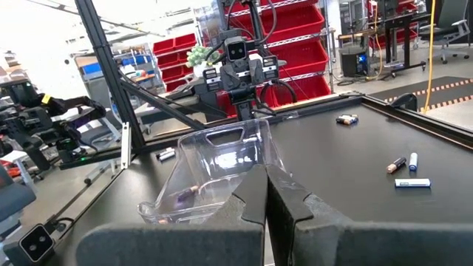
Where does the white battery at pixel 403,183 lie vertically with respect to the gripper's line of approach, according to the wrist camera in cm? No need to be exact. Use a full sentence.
To bring the jaws onto the white battery at pixel 403,183 vertically in the wrist view, the gripper should travel 14 centimeters down.
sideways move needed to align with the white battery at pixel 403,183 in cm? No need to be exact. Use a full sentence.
The left-right offset of the white battery at pixel 403,183 with respect to the end effector is 23 centimeters to the right.
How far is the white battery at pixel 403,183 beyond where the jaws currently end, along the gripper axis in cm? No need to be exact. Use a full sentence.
The fingertips would draw even with the white battery at pixel 403,183 after a forward move of 21 centimeters.
